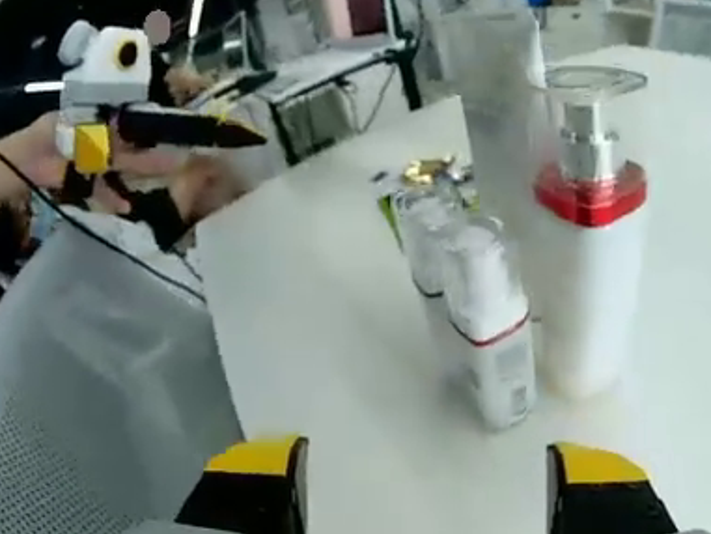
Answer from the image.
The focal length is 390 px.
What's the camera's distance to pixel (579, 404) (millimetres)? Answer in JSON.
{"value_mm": 181}
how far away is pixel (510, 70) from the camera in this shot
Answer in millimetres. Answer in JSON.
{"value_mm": 127}
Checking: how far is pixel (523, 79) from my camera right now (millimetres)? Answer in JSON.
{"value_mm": 123}
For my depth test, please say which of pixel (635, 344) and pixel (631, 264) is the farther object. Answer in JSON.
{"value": "pixel (635, 344)"}
